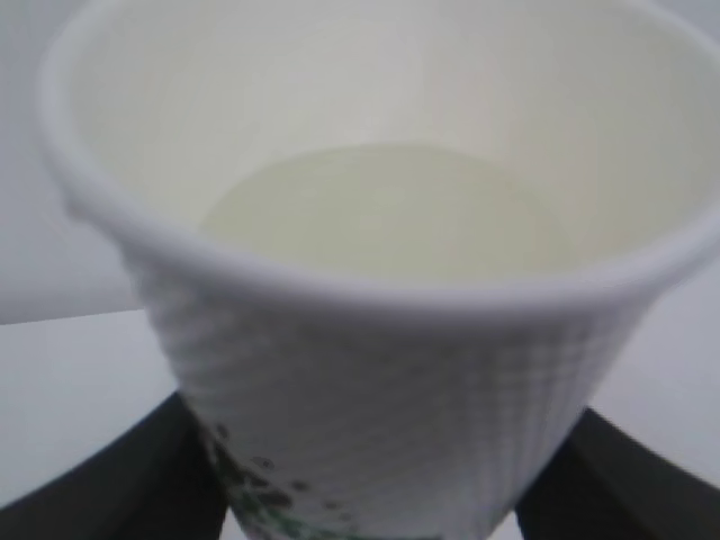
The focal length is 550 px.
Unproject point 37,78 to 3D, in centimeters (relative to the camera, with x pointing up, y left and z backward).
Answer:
(7.4, 13.7, -23.8)

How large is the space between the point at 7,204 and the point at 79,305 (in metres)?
0.072

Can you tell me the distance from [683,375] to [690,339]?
0.031 meters

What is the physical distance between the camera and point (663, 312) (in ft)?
1.070

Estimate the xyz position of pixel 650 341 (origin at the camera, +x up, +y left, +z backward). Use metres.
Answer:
(-0.049, -0.160, -0.307)

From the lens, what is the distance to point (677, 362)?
295 millimetres

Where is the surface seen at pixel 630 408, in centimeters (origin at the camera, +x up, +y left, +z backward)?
(-7.6, -13.0, -27.0)

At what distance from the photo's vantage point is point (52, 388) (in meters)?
0.268

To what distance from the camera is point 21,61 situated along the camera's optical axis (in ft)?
0.764

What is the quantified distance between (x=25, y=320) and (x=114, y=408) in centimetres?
10.7

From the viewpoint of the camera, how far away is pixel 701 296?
1.114 ft

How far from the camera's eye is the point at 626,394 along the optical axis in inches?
10.89

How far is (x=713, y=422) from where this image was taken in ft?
0.867

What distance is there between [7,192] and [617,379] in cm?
31.8

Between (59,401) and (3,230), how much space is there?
9.4cm

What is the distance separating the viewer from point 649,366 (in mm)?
292

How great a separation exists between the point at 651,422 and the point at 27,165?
0.320m

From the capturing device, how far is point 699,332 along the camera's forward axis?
31.4cm
